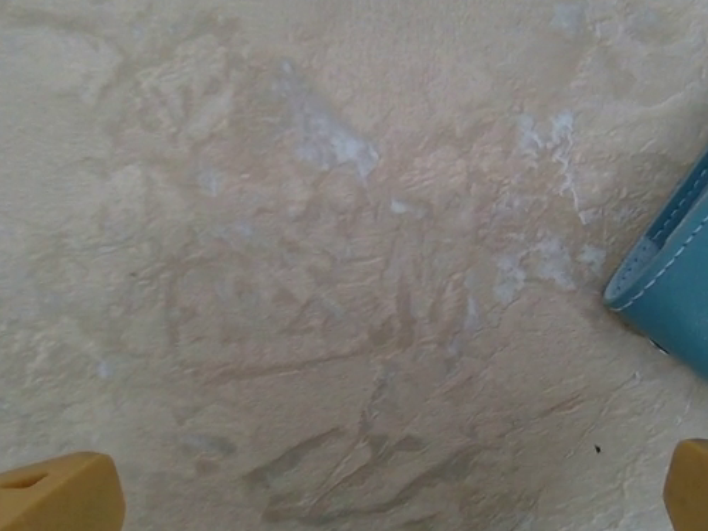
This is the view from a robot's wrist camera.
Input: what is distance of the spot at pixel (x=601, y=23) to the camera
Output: 133 millimetres
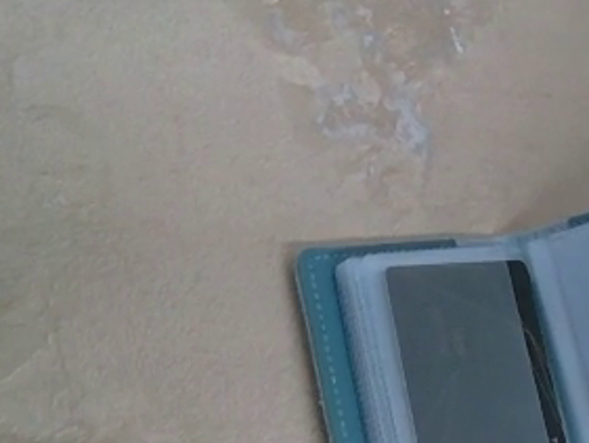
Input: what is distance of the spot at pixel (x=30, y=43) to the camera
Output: 222 millimetres
